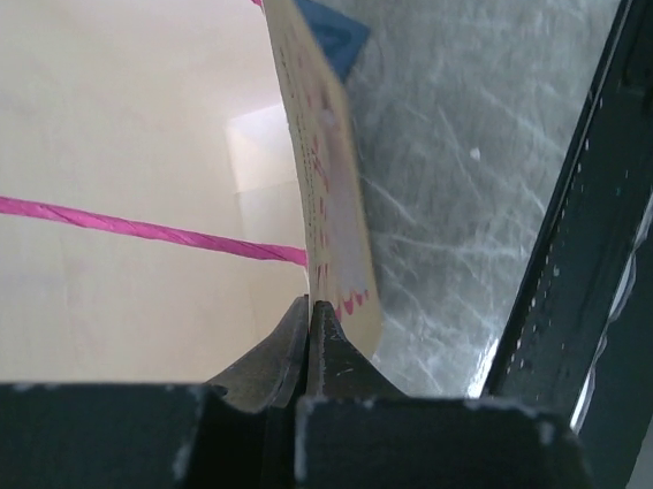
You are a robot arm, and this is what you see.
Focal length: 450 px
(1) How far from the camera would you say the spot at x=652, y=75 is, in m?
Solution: Around 0.371 metres.
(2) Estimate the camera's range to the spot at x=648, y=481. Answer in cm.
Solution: Around 35.7 centimetres.
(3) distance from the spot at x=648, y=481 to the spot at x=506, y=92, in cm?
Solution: Around 34.9 centimetres.
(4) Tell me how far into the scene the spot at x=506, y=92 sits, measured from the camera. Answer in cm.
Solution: Around 40.1 centimetres.
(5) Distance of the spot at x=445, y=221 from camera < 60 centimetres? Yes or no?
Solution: Yes.
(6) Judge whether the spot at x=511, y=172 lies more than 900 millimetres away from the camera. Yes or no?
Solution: No.
